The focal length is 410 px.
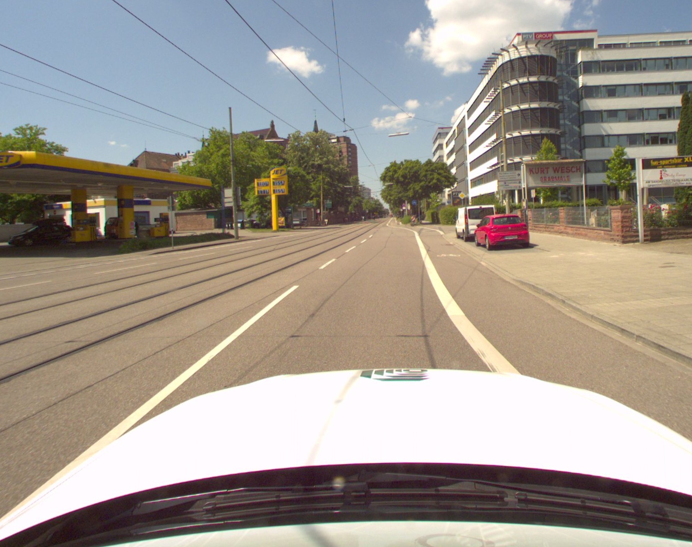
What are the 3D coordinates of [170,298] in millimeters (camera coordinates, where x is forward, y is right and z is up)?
(8950, -3521, -454)

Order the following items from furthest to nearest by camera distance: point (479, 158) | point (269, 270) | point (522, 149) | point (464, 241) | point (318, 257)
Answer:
point (479, 158) → point (522, 149) → point (464, 241) → point (318, 257) → point (269, 270)

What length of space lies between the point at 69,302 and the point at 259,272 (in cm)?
455

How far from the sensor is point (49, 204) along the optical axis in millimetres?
57105

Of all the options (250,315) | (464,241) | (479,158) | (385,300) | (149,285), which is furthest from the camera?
(479,158)

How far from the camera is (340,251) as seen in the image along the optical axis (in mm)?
18644

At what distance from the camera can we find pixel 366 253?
17409 mm

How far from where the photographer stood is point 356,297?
7.98m

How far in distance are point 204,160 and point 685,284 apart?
78288mm

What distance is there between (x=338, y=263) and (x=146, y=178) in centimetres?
2425

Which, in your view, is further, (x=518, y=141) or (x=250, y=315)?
(x=518, y=141)

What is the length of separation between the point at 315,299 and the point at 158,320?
8.44 feet

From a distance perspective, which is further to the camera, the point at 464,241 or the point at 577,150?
the point at 577,150

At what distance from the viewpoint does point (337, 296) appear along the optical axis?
8192 millimetres

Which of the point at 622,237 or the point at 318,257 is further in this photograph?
the point at 318,257

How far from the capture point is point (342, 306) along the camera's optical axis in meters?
7.27

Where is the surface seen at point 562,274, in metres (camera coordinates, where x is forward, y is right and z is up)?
(8.93, 4.93, -0.04)

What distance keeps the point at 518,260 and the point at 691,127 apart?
8455 millimetres

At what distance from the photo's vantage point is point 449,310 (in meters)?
6.46

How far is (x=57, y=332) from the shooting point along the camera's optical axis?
672 cm

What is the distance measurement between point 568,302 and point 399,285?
11.8 ft

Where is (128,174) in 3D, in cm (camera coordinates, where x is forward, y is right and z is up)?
(2996, -1514, 702)

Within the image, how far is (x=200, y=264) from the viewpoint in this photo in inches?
638
